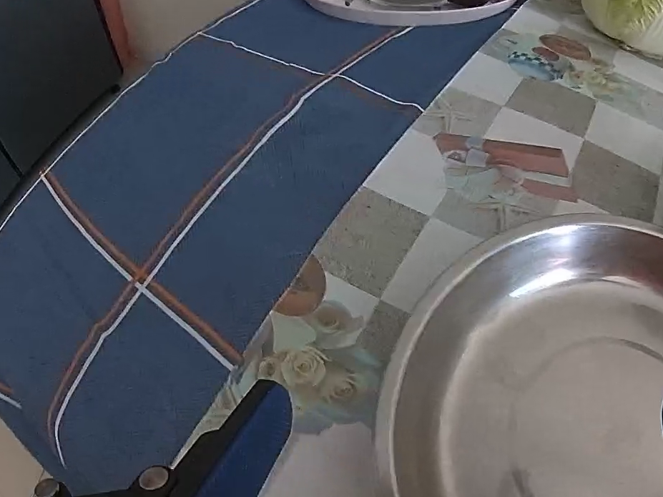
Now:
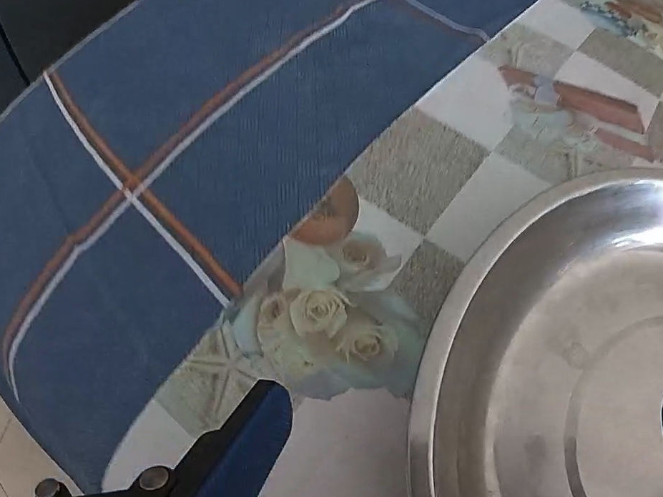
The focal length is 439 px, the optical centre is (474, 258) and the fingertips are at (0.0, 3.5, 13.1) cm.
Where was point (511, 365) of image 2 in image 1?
[456, 393]
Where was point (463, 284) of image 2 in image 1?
[404, 337]
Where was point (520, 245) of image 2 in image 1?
[452, 297]
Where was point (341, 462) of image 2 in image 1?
[334, 481]
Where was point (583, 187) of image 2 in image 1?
[503, 242]
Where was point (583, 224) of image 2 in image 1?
[507, 271]
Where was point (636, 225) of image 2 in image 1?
[556, 265]
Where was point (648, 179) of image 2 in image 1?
[560, 226]
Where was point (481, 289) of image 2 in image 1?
[418, 339]
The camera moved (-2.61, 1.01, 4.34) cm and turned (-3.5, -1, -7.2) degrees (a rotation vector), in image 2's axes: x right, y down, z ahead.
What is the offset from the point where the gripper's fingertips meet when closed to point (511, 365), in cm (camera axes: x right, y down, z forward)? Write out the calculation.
Same point in image 1: (456, 393)
Lens distortion: small
With the camera's turn undone = (456, 393) rotated by (3.5, 1, 7.2) degrees = (449, 361)
Parallax in x = 449 − 511 = -62 px
Pixels from centre = 449 − 474 = -25 px
Depth = (focal length × move right − pixels from centre × move ahead) / parallax = (439 × (-2.61) − (-25) × 4.34) / (-62) = (-1145.79 − (-108.5)) / (-62) = -1037.29 / (-62) = 16.7 cm
Right of the camera = (x − centre x) × depth / focal length = (511 − 474) × 16.7 / 439 = 1.4 cm
Down from the camera = (y − centre y) × depth / focal length = (365 − 258) × 16.7 / 439 = 4.1 cm
From the fingertips = (right, down, depth) − fingertips = (1.4, 4.1, 16.7) − (0.0, 3.5, 13.1) = (1.4, 0.6, 3.6) cm
Between the fingers? no
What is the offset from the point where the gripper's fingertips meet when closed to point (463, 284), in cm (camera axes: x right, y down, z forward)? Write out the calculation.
Same point in image 1: (404, 337)
Lens distortion: small
With the camera's turn undone = (404, 337) rotated by (3.5, 1, 7.2) degrees = (405, 301)
Parallax in x = 405 − 463 = -58 px
Pixels from centre = 405 − 474 = -69 px
Depth = (focal length × move right − pixels from centre × move ahead) / parallax = (439 × (-2.61) − (-69) × 4.34) / (-58) = (-1145.79 − (-299.46)) / (-58) = -846.33 / (-58) = 14.6 cm
Right of the camera = (x − centre x) × depth / focal length = (463 − 474) × 14.6 / 439 = -0.4 cm
Down from the camera = (y − centre y) × depth / focal length = (284 − 258) × 14.6 / 439 = 0.9 cm
From the fingertips = (right, down, depth) − fingertips = (-0.4, 0.9, 14.6) − (0.0, 3.5, 13.1) = (-0.4, -2.6, 1.5) cm
Between the fingers? no
